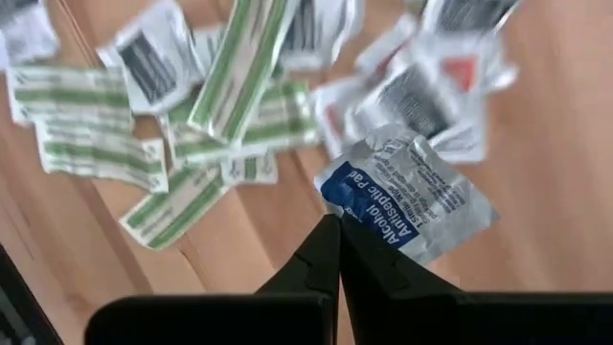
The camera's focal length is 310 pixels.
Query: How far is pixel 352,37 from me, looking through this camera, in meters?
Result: It's 0.161 meters away.
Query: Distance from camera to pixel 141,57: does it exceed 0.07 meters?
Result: Yes
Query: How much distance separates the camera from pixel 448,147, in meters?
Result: Estimated at 0.164 meters.
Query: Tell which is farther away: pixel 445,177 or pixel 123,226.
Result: Pixel 123,226, it's more distant.
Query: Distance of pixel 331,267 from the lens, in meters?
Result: That's 0.068 meters.
